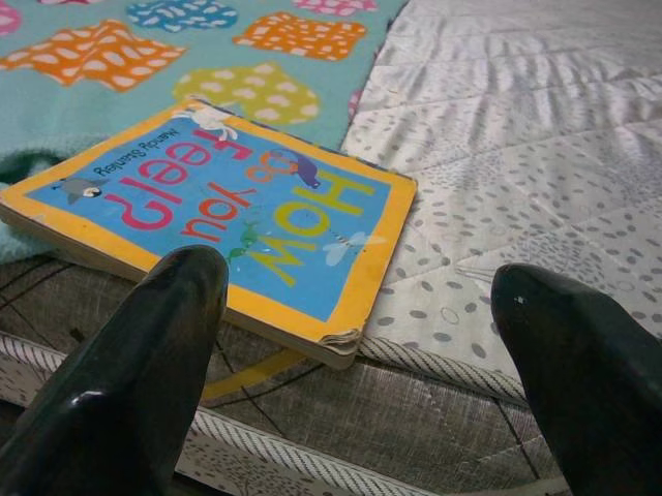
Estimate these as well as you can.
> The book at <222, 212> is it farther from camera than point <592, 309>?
Yes
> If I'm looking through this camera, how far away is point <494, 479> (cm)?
19.5cm, roughly.
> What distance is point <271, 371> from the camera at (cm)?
It's 20.2cm away.
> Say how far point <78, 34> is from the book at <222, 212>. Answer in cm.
About 35.6cm.
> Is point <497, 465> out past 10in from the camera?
No
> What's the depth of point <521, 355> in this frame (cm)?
I'd estimate 8.7cm.
